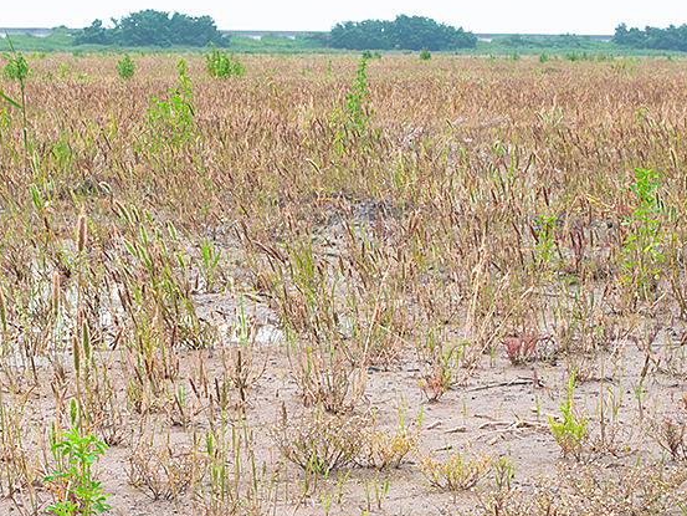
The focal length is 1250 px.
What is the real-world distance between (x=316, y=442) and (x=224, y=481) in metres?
0.65

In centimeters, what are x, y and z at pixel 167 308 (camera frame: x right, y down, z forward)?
(-94, 27, 662)

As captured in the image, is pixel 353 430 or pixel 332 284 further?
pixel 332 284

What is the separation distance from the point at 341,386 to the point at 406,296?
6.82 feet

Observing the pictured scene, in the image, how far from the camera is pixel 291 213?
891 centimetres

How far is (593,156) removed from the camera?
11239 millimetres

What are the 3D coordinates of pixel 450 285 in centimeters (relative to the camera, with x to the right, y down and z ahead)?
(68, 18, 801)

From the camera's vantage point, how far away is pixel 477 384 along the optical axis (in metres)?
6.08

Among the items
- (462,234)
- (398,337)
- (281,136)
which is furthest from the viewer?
(281,136)

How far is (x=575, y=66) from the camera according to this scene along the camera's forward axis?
121 feet

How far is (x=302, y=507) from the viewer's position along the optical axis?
14.8 ft

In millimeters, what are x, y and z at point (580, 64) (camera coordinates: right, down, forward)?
(7325, -5968, 39847)

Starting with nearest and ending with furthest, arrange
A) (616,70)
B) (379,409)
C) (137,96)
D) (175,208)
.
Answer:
(379,409) < (175,208) < (137,96) < (616,70)

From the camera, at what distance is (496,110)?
16348 mm

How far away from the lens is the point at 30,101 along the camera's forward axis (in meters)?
17.2

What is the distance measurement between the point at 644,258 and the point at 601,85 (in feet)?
49.1

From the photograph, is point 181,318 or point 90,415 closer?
point 90,415

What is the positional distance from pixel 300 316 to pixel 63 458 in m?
2.07

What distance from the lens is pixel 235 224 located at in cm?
859

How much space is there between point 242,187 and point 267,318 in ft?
9.30

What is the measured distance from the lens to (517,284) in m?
7.44

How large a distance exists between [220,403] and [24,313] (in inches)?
64.9

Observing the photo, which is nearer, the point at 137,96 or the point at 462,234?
the point at 462,234
